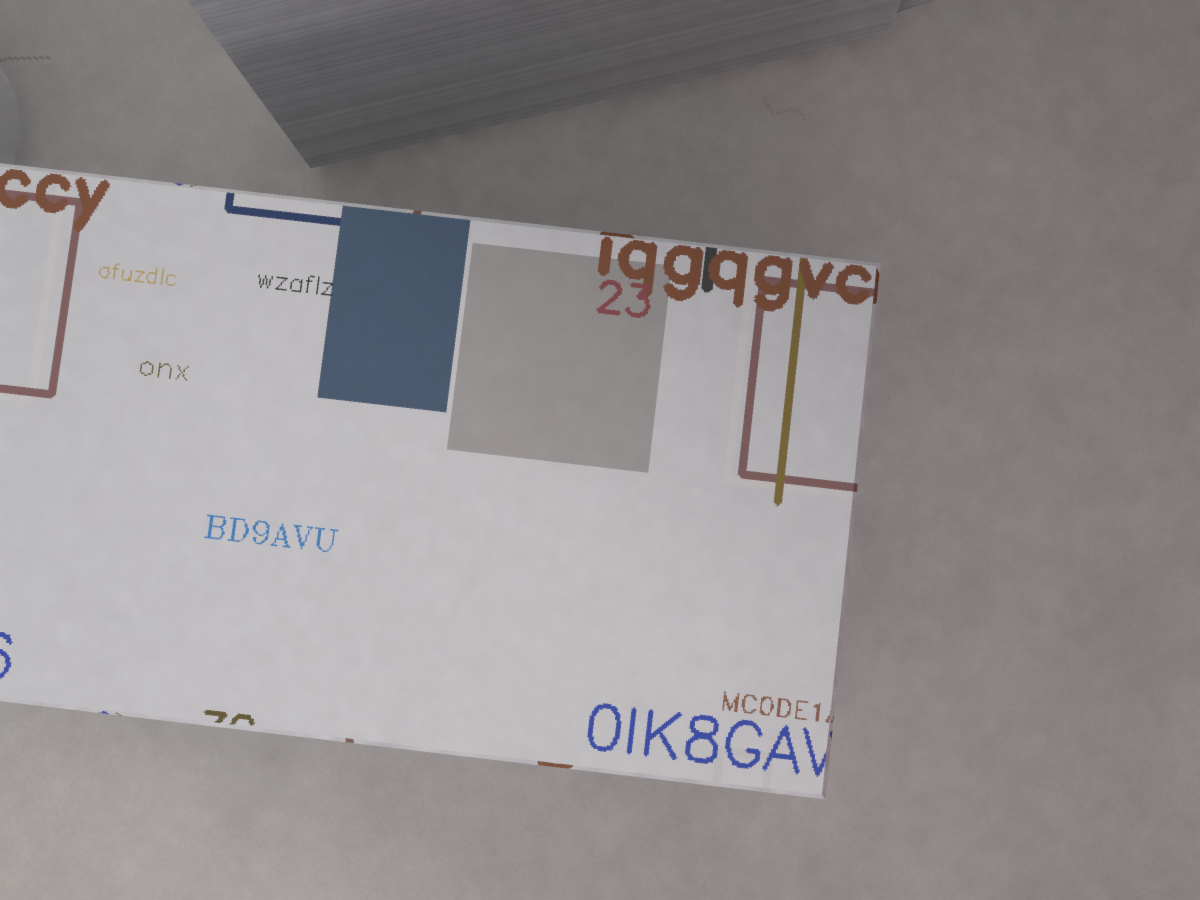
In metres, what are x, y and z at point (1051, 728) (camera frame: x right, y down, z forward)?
(0.105, 0.064, 0.355)

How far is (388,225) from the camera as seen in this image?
0.895ft

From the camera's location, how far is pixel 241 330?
0.890 feet

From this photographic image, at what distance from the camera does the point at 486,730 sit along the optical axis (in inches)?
10.45

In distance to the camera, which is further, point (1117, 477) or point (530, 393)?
point (1117, 477)

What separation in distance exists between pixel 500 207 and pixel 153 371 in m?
0.118

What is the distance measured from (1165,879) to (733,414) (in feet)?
0.560

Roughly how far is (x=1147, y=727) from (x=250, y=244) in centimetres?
22.9

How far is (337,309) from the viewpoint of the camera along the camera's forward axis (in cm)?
27.2

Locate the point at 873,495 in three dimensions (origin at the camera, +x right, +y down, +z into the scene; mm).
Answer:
(64, 11, 360)

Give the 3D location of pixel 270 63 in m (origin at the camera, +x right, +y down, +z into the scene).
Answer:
(-0.063, -0.074, 0.294)

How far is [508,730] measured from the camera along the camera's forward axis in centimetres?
26.5

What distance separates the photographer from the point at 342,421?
27.0 cm

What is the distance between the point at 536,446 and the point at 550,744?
52 mm

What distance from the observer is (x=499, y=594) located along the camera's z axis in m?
0.267

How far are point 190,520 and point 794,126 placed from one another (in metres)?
0.178

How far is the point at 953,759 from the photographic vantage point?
1.163ft

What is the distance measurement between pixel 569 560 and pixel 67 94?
0.191 metres

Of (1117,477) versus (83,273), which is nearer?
(83,273)

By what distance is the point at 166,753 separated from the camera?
35.6 cm

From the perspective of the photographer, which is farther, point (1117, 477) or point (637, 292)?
point (1117, 477)
